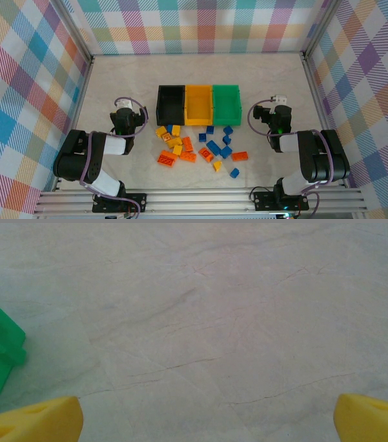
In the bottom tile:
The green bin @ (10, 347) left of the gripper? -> Yes
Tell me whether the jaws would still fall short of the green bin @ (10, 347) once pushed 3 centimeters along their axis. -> Yes
